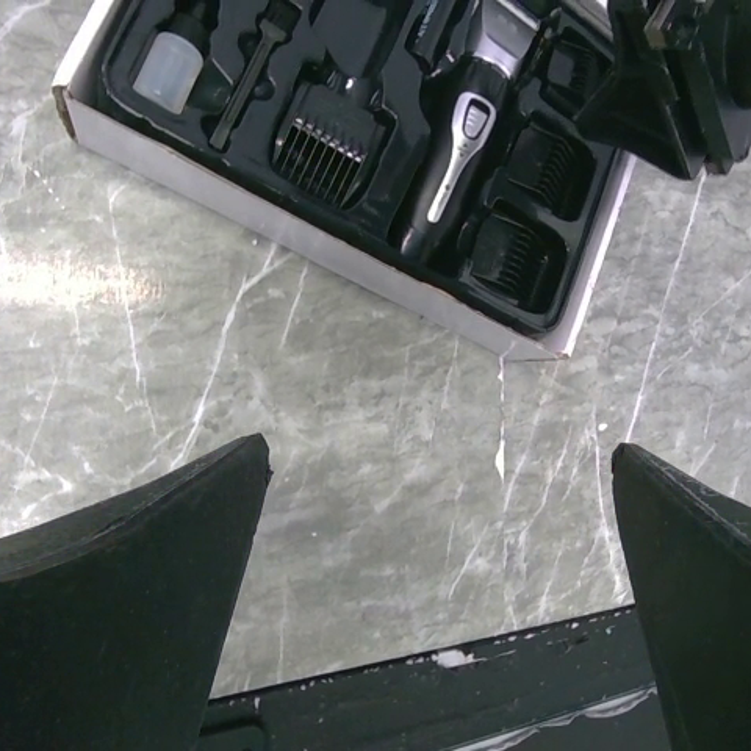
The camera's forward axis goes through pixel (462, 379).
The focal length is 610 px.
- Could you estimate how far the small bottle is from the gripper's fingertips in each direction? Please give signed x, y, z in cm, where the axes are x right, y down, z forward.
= (-12.3, -15.0, 11.6)
